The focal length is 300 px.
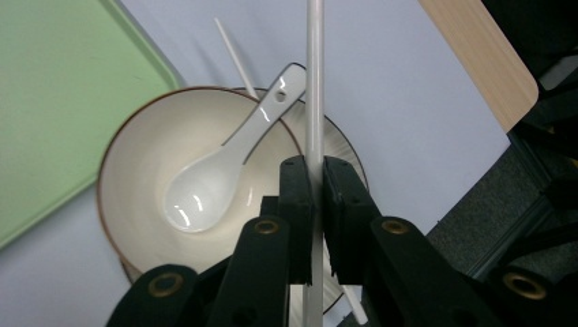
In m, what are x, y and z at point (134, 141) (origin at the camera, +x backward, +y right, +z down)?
(-0.170, -0.089, -0.013)

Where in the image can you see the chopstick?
(315, 82)

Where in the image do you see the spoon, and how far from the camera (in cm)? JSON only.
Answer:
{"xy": [225, 170], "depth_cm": 19.4}

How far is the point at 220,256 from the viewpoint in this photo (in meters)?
0.208

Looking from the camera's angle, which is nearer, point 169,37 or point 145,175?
point 145,175

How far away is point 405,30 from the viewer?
0.289 metres

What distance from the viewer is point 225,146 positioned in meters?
0.186

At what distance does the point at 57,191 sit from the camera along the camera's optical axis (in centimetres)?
20.9

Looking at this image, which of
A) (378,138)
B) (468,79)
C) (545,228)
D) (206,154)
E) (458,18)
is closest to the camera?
(206,154)

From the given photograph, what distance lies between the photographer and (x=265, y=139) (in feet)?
0.633

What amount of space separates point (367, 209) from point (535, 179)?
1.464 metres

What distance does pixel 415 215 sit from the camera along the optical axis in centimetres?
27.4

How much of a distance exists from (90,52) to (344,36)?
21.1 centimetres

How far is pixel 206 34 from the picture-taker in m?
0.247

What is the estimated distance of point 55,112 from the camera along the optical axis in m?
0.214

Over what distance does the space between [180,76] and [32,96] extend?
103 millimetres

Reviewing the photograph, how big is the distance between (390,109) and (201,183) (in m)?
0.185

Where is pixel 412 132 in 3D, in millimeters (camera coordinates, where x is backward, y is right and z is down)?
(-281, 118, -29)

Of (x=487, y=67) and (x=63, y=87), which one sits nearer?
(x=63, y=87)
